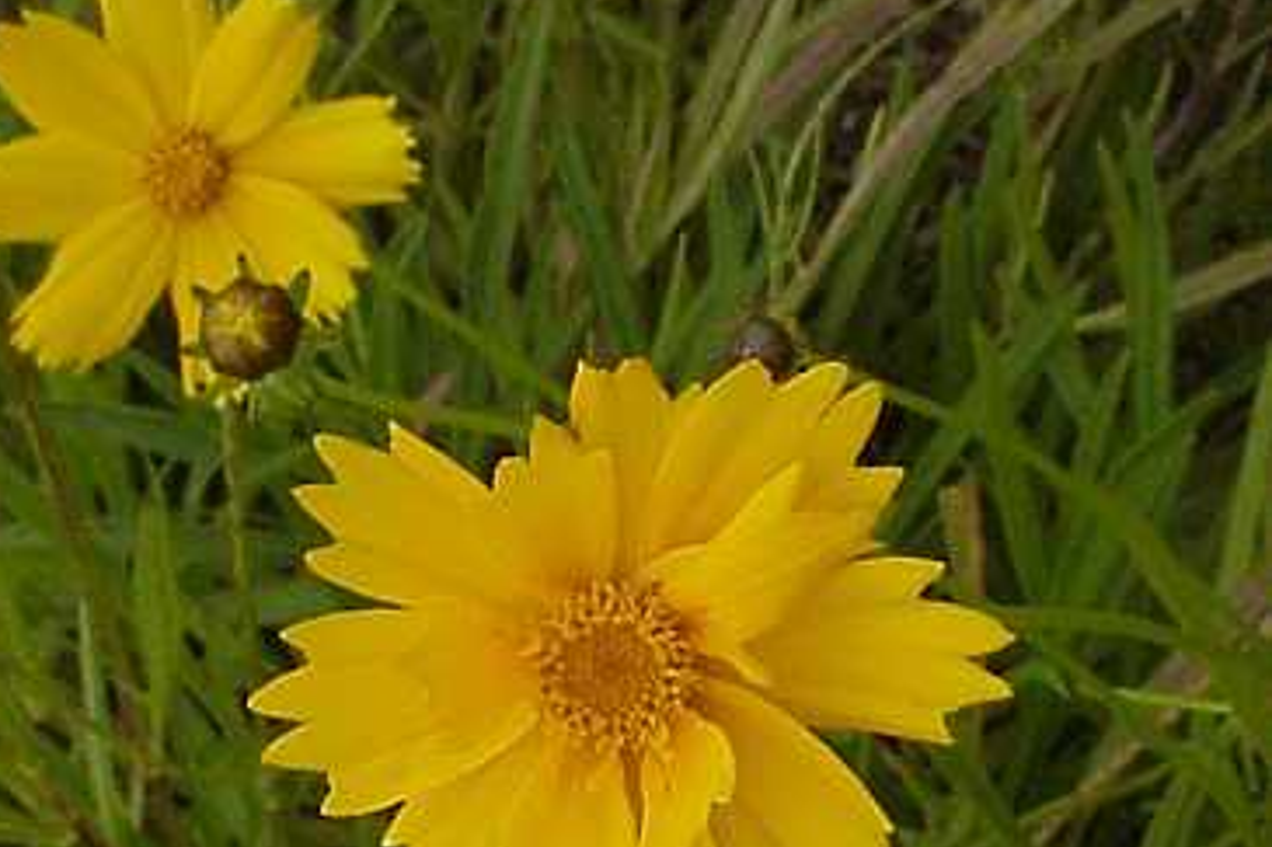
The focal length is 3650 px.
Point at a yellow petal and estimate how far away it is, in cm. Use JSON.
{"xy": [399, 702], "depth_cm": 27.2}
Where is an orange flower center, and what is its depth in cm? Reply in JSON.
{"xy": [615, 664], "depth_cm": 27.1}
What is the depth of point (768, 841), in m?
0.271
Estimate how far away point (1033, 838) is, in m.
0.315
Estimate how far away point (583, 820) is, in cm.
27.2
